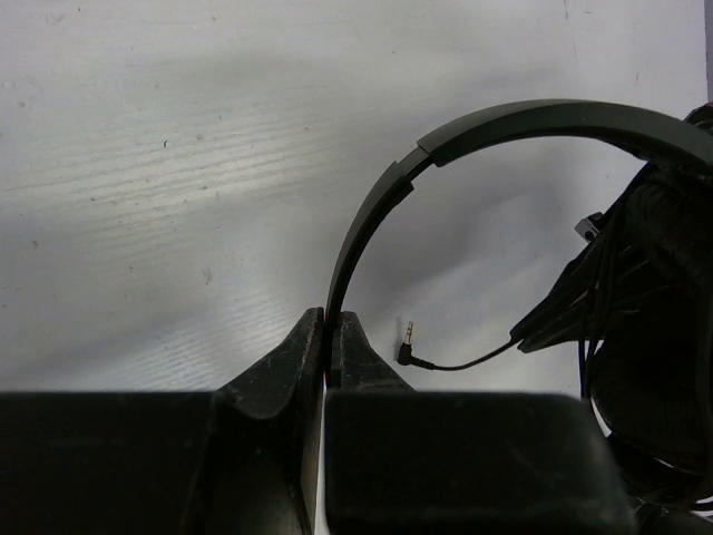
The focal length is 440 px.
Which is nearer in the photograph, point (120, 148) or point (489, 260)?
point (120, 148)

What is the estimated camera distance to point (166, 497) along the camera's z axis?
0.03 meters

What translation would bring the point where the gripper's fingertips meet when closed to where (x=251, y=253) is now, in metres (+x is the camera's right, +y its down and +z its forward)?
(-0.043, -0.026, 0.071)

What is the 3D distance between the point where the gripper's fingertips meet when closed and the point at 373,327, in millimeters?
120

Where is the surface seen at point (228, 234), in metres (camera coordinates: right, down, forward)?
(-0.058, -0.018, 0.214)

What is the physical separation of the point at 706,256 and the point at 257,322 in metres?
0.18

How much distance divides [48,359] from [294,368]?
140mm

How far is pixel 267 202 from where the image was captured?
22.3cm

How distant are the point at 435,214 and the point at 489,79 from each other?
108 mm

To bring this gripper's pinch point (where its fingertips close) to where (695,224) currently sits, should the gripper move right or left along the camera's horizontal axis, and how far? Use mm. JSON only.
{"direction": "right", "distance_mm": 102}

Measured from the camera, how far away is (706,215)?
118 mm

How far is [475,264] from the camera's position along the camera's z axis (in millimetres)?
311

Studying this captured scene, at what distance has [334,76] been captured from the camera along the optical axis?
0.781 ft

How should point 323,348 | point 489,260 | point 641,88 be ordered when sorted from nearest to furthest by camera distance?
point 323,348 → point 489,260 → point 641,88

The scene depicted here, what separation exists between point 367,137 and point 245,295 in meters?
0.11

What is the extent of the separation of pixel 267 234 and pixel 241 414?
189 millimetres

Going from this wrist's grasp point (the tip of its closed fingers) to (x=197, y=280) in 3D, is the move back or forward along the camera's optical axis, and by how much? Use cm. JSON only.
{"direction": "forward", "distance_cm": 5.8}

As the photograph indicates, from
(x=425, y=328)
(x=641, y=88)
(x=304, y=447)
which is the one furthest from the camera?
(x=641, y=88)

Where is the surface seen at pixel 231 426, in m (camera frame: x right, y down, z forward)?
(-0.011, 0.015, 0.042)

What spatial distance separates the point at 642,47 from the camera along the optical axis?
16.40 inches

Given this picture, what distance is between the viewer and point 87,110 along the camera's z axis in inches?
6.99

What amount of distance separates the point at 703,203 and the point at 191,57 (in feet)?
0.66

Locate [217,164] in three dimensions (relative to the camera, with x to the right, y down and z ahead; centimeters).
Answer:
(-6.2, -5.1, 20.8)

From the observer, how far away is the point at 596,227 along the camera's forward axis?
0.25 m

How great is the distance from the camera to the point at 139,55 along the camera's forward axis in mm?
186

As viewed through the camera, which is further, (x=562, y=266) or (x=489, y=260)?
(x=562, y=266)

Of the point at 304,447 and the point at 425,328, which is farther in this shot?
the point at 425,328
